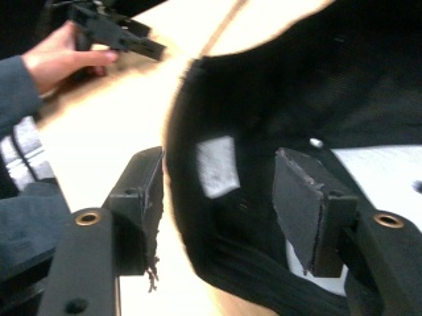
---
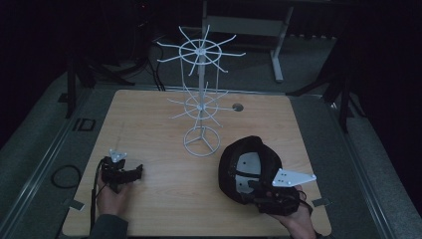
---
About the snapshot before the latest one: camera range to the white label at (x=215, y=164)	9.8 inches
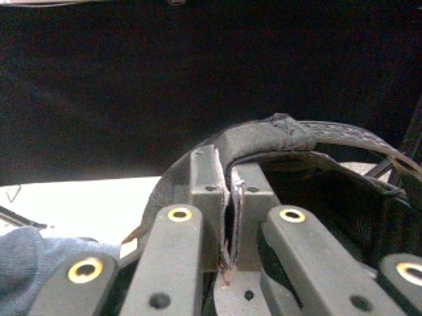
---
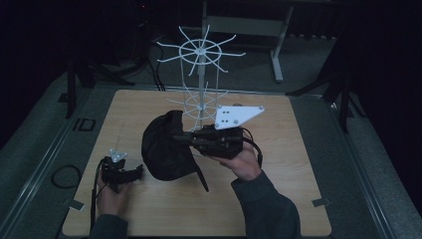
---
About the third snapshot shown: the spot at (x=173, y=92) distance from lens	46.8 inches
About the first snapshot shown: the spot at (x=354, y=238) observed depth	2.8 inches
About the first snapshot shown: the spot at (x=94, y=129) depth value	13.8 inches
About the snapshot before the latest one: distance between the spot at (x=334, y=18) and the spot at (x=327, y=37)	2.8 inches
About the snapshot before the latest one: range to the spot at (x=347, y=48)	47.0 inches
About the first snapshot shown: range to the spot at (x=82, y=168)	12.3 inches
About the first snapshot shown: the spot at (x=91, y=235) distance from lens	2.4 inches
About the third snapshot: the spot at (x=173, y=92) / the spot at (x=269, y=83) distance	16.0 inches
